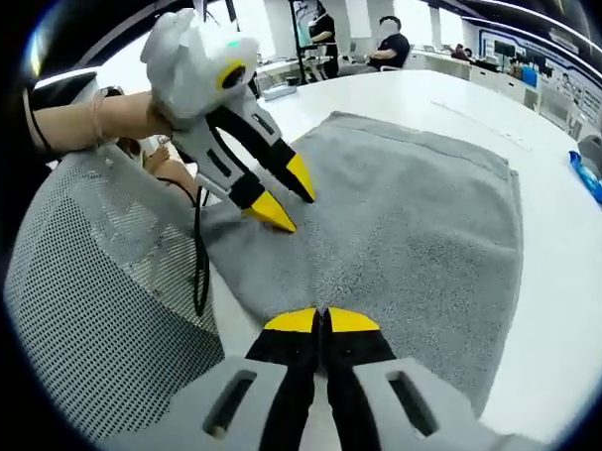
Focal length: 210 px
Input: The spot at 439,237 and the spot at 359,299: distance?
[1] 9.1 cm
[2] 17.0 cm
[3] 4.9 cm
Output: 1
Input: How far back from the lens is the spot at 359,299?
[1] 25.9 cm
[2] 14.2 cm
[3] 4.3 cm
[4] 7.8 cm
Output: 2
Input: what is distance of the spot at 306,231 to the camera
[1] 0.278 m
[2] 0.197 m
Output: 2
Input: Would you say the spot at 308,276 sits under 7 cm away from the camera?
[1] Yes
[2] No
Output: 2
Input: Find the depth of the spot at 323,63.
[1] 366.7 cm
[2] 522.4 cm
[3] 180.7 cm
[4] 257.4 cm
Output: 3
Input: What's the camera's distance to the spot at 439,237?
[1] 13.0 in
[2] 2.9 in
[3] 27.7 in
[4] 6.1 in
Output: 4
